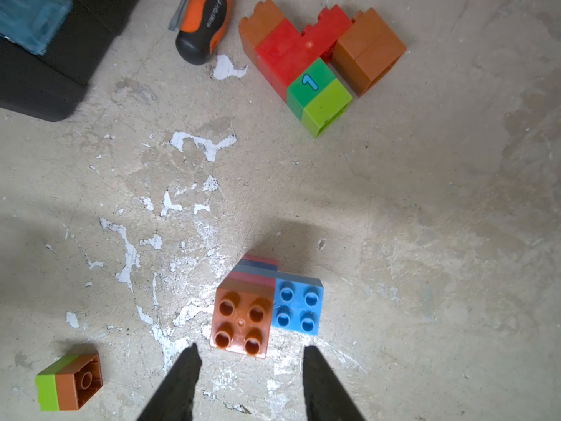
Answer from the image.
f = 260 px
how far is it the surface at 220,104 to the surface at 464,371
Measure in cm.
29.7
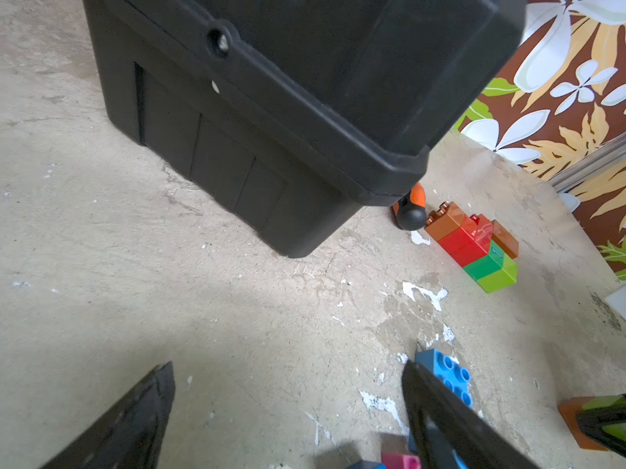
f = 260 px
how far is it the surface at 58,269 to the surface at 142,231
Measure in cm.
4.5
